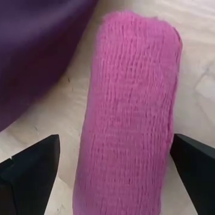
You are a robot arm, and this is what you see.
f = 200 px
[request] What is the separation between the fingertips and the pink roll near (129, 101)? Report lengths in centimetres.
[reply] Approximately 3.3 centimetres.
